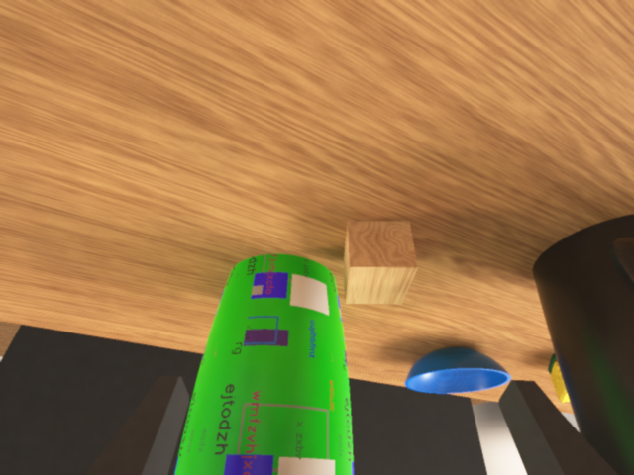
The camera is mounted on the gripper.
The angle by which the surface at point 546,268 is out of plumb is 6 deg.
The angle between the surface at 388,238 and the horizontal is 90 deg.
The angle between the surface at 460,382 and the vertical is 33 deg.
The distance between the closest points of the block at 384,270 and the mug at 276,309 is 0.9 centimeters.
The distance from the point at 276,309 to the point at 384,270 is 5.8 centimeters.
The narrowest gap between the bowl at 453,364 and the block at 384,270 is 14.5 centimeters.
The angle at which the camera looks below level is 36 deg.
